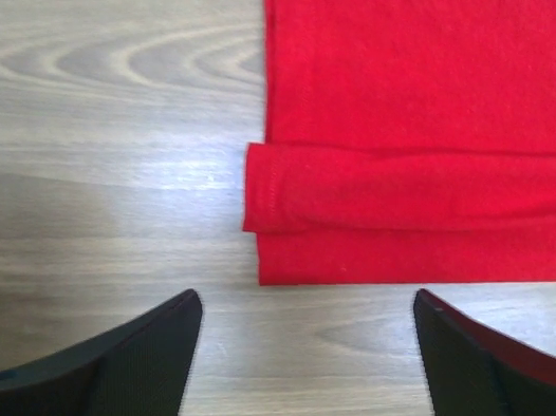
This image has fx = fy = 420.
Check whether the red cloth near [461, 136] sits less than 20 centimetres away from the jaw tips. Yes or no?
yes
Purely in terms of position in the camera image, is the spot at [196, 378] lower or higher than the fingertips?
lower
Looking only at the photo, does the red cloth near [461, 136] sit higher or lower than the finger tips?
higher
